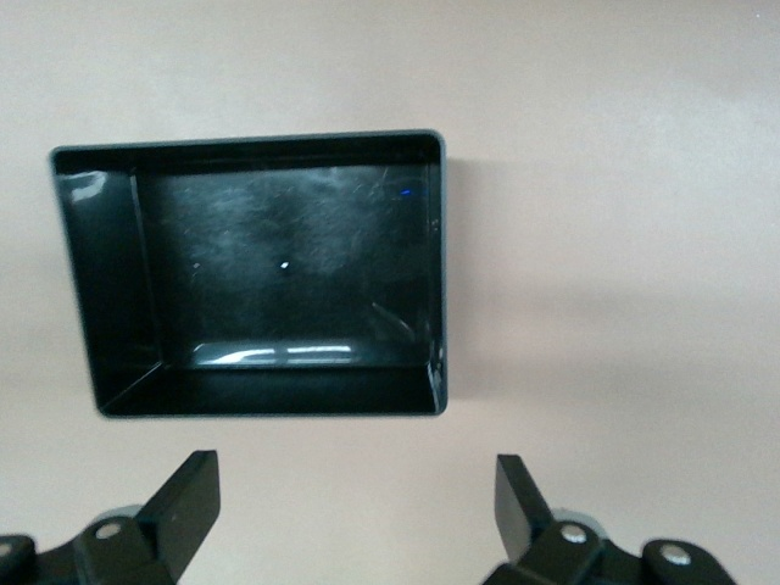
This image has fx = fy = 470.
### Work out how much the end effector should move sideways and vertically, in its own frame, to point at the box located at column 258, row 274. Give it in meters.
Left 0.128 meters / up 0.041 meters.

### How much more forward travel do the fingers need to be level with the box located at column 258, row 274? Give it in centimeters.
34.2 centimeters.

